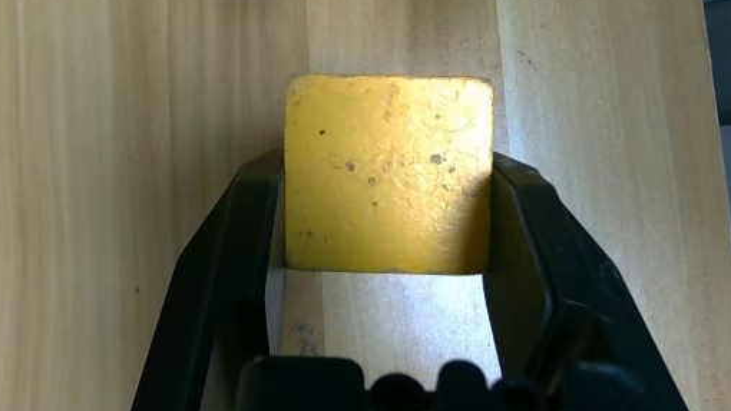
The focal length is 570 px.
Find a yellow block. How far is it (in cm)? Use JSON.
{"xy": [389, 153], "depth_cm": 11.0}
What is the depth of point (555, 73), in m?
0.232
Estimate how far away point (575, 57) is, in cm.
23.3
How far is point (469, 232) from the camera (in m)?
0.110
